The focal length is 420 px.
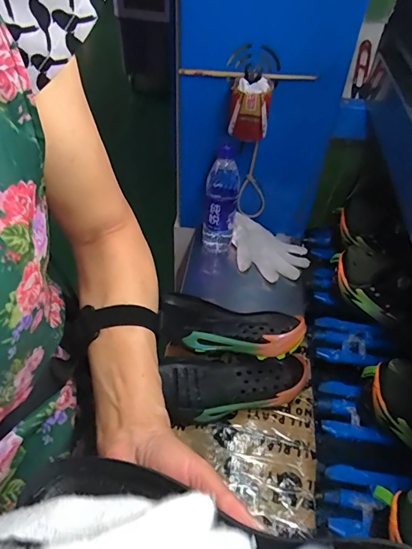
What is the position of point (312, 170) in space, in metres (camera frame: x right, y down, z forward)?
(0.215, -0.211, 0.843)

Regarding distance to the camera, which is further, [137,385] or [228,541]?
[137,385]

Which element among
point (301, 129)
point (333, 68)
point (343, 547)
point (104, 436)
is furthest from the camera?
point (301, 129)

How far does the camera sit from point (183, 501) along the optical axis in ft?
0.571

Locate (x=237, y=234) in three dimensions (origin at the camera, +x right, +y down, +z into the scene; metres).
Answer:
(0.065, -0.083, 0.870)

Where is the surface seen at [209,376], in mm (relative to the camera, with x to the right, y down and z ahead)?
(5, 159, 646)

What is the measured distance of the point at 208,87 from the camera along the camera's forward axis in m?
0.729

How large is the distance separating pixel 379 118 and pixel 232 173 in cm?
26.6

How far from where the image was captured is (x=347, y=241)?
34.62 inches

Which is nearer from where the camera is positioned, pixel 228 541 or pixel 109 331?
pixel 228 541

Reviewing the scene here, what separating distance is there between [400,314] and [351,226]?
0.252 m

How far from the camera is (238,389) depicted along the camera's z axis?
2.085 ft

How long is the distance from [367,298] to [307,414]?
0.258m

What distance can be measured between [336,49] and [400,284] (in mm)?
414

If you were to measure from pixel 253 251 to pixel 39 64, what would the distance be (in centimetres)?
65.0

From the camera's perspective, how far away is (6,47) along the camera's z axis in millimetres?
205

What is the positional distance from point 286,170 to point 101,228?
599 millimetres

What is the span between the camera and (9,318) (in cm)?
23.4

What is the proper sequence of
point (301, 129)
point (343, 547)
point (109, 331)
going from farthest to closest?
point (301, 129) → point (109, 331) → point (343, 547)

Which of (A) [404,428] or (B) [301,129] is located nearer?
(A) [404,428]

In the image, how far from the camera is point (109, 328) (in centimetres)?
36.0

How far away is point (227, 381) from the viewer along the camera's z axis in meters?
0.643

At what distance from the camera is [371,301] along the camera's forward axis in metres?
0.759
